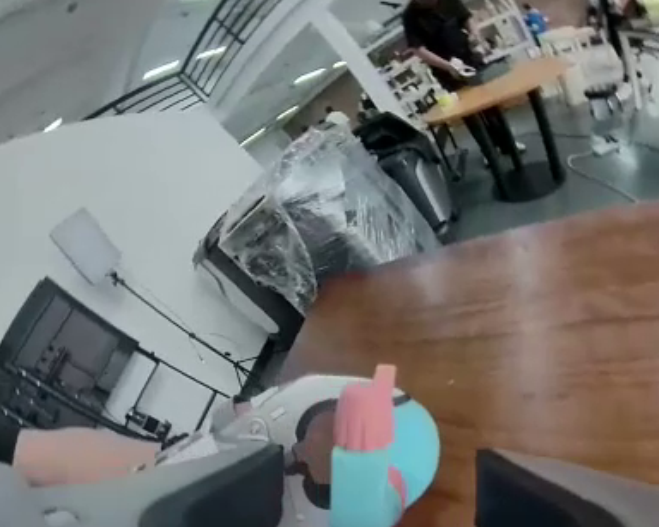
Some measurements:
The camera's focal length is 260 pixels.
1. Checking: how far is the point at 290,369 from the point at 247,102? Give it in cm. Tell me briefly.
Close to 477.3 centimeters.
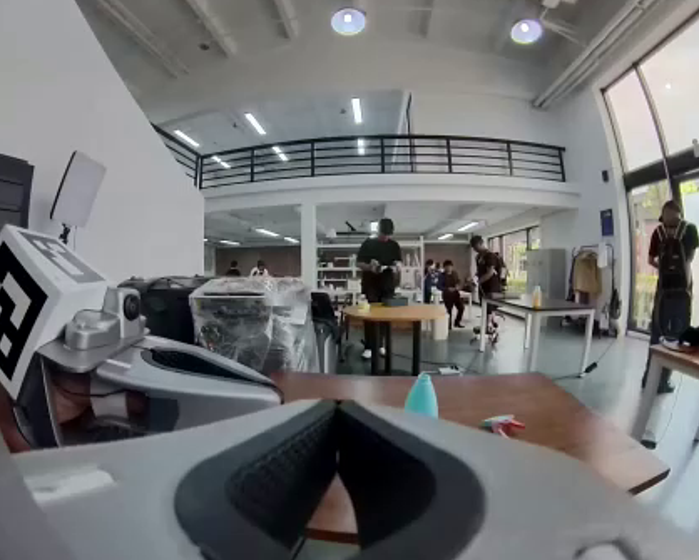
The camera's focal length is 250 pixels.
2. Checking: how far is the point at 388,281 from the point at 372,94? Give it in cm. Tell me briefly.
Close to 390.6 centimeters.
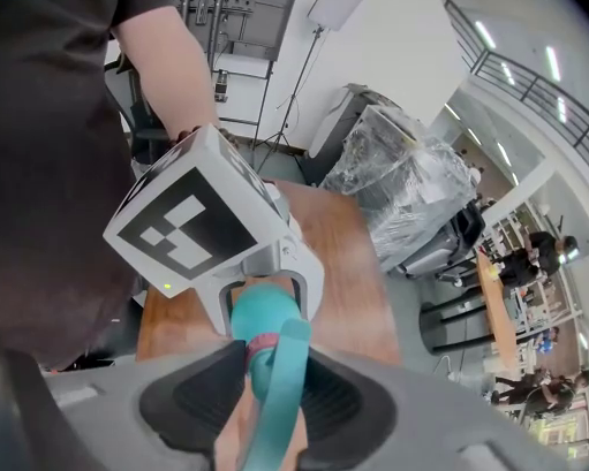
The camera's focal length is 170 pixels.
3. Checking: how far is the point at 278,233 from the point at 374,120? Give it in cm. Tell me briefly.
Close to 86.9 centimeters.
